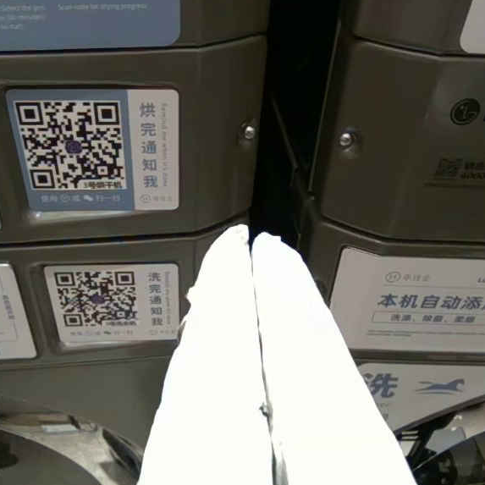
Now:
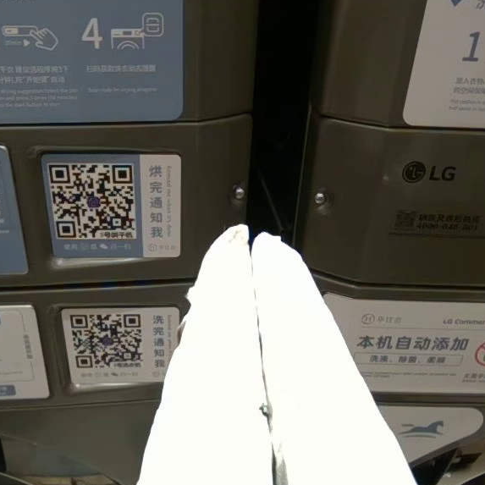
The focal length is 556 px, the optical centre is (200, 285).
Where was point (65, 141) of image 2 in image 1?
[33, 74]
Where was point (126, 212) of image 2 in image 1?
[113, 158]
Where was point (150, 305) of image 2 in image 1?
[144, 262]
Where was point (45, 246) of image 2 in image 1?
[19, 199]
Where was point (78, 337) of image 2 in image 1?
[64, 295]
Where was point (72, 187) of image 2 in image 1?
[46, 129]
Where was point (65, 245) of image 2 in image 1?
[42, 196]
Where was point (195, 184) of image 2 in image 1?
[195, 124]
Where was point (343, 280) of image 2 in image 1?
[367, 234]
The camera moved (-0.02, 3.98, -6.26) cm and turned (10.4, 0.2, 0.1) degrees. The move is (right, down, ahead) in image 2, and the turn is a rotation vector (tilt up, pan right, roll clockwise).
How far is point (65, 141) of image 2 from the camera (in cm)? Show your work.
Match in image 1: (33, 74)
Lens distortion: small
Corrected for the turn = (33, 74) rotated by (-10.4, -0.2, -0.1) degrees = (39, 183)
Parallax in y = 183 − 141 = 42 px
Pixels from centre = 183 − 285 = -102 px
Depth = (focal length × move down − pixels from centre × move ahead) ÷ parallax = (556 × 3.98 − (-102) × (-6.26)) ÷ 42 = (2212.88 − 638.52) ÷ 42 = 1574.36 ÷ 42 = 37.5 cm
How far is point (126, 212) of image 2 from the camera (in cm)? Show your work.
Match in image 1: (113, 158)
Lens distortion: small
Corrected for the turn = (113, 158) rotated by (-10.4, -0.2, -0.1) degrees = (113, 261)
Parallax in y = 261 − 212 = 49 px
Pixels from centre = 261 − 285 = -24 px
Depth = (focal length × move down − pixels from centre × move ahead) ÷ parallax = (556 × 3.98 − (-24) × (-6.26)) ÷ 49 = (2212.88 − 150.24) ÷ 49 = 2062.64 ÷ 49 = 42.1 cm
